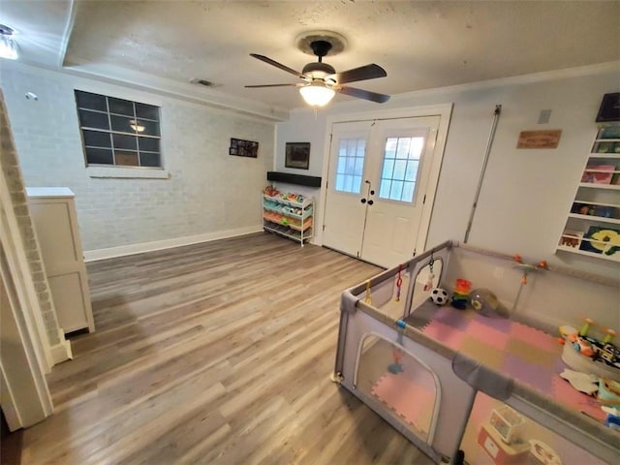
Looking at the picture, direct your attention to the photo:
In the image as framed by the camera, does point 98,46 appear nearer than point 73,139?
Yes

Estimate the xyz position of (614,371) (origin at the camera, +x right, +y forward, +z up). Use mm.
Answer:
(2323, 1836, -1060)

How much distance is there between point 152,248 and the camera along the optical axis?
3893 millimetres

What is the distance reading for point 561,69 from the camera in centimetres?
216

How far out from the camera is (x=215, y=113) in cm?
409

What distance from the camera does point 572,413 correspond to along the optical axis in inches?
35.1

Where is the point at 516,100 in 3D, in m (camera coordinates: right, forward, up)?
(2.09, 2.44, 1.34)

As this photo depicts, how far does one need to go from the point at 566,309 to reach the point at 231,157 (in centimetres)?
504

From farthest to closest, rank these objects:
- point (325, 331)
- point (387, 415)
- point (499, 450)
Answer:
1. point (325, 331)
2. point (387, 415)
3. point (499, 450)

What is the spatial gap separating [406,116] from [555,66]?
1.41 metres

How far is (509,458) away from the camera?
123cm

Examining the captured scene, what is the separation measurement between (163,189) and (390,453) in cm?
420

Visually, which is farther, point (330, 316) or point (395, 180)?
point (395, 180)

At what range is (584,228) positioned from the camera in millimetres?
2244

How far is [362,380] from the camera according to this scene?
180cm

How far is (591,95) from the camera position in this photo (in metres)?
2.10

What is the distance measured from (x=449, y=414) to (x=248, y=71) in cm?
340

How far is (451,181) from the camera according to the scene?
2959mm

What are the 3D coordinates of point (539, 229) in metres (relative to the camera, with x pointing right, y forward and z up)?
(2.35, 2.47, 0.03)

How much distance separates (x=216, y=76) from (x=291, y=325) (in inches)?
118

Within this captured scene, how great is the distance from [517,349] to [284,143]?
464 centimetres

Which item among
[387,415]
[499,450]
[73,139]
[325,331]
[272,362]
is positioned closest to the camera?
[499,450]
